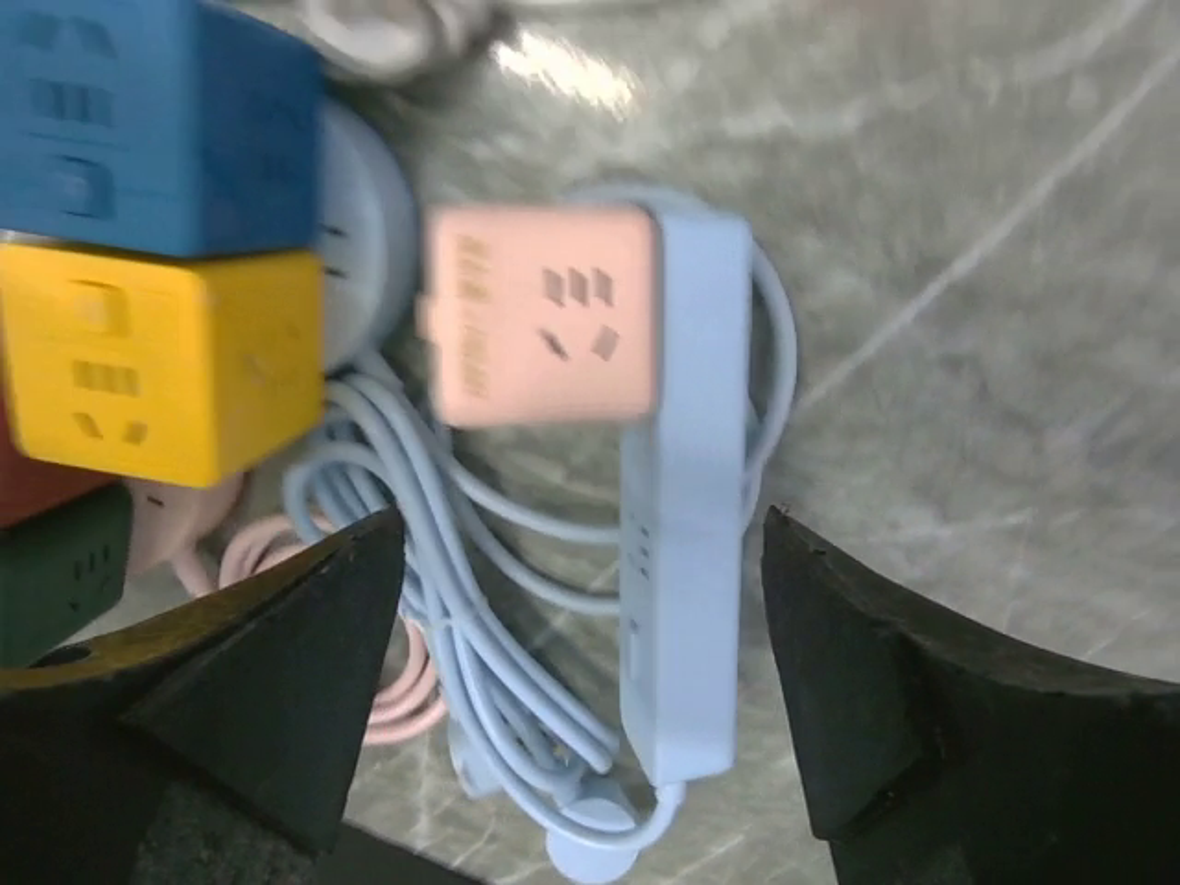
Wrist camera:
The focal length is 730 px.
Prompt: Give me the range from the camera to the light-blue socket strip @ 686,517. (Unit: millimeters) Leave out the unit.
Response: 205

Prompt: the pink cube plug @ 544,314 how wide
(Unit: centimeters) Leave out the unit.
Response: 5.9

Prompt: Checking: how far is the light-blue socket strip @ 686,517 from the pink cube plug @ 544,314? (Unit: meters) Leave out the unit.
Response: 0.069

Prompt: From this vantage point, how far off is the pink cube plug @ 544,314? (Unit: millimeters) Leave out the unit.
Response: 183

